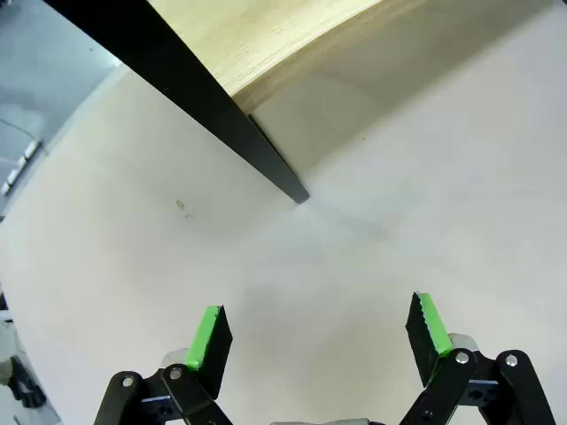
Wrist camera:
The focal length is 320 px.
Depth to the spot at (263,299), please. Answer in a sentence. The spot at (263,299) is at a depth of 23.9cm.
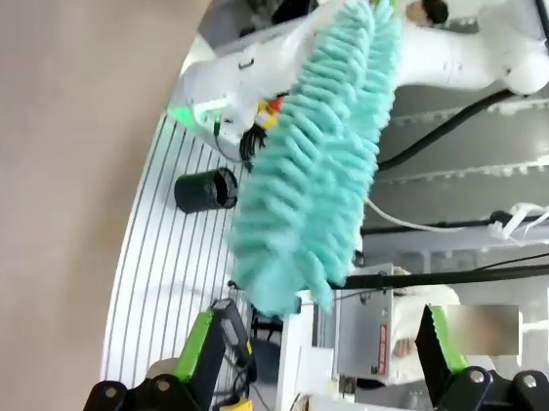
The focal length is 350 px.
Depth to the spot at (340,306), please. Answer in a sentence. The spot at (340,306) is at a depth of 105.7cm.
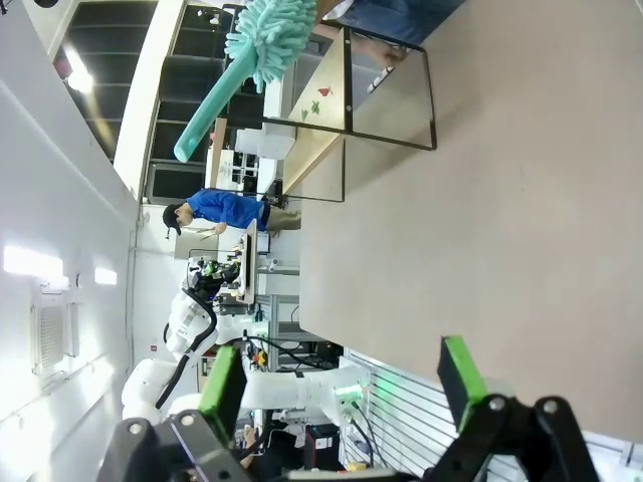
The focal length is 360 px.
Depth to the spot at (331,468), please. Answer in a sentence. The spot at (331,468) is at a depth of 208.7cm.
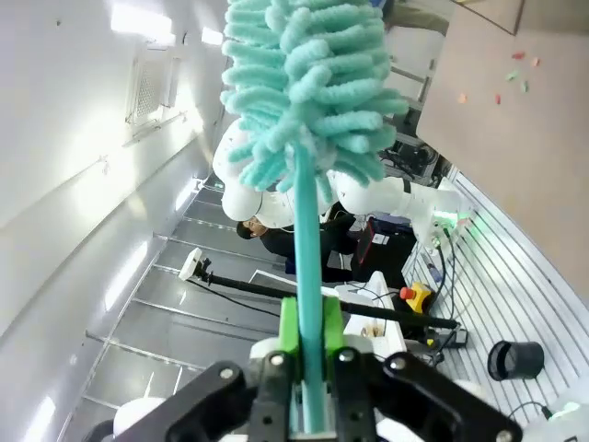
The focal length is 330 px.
Depth to the spot at (98,389), please. Answer in a sentence. The spot at (98,389) is at a depth of 225.6cm.
